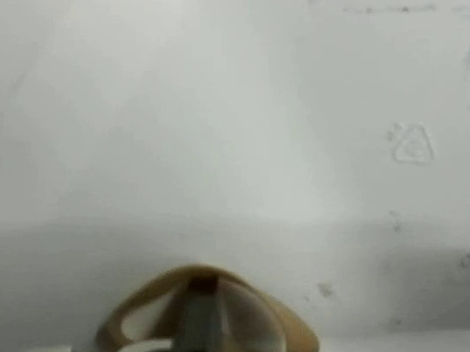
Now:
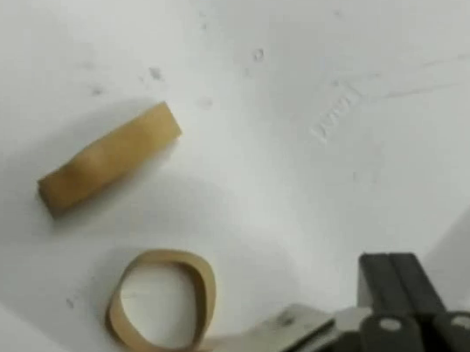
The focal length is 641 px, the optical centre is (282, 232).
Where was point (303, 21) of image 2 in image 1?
out of view
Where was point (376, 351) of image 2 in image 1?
on the gripper
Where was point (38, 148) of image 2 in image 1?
out of view
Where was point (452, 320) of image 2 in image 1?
on the gripper
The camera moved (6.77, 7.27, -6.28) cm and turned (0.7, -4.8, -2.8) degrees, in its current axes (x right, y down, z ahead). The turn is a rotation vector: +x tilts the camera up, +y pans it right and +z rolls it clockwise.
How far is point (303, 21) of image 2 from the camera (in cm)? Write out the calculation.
In image 1: out of view, so can't triangulate
Depth by eye: about 21.6 cm
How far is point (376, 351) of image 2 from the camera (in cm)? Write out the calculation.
In image 1: it moves with the camera, so can't triangulate
Depth by eye: about 11.2 cm
